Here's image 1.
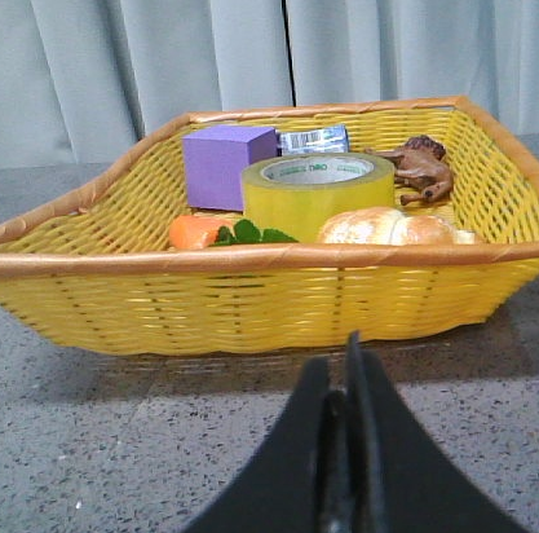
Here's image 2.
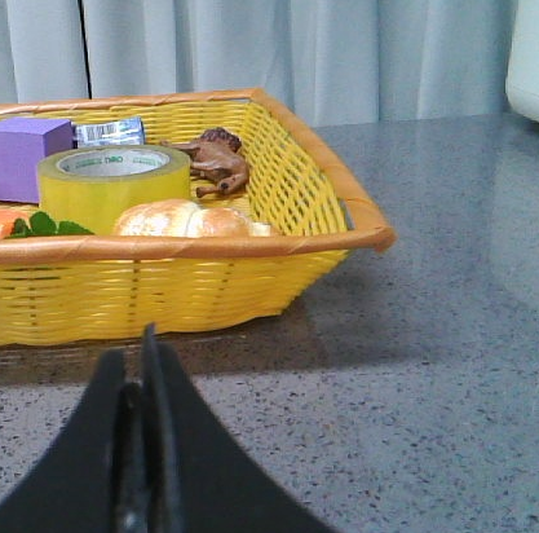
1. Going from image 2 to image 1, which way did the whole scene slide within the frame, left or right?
right
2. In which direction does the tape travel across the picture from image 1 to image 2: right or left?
left
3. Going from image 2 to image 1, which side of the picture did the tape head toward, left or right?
right
